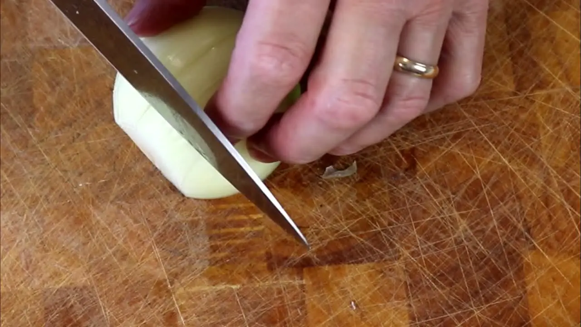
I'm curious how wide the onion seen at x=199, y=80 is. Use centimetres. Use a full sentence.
To grasp the onion seen at x=199, y=80, the gripper must open about 8.3cm.
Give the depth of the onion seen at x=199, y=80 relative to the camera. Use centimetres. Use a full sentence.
Along the camera's viewing axis, the onion seen at x=199, y=80 is 42.1cm out.
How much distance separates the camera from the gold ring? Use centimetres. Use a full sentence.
The distance between the lens and the gold ring is 37.2cm.
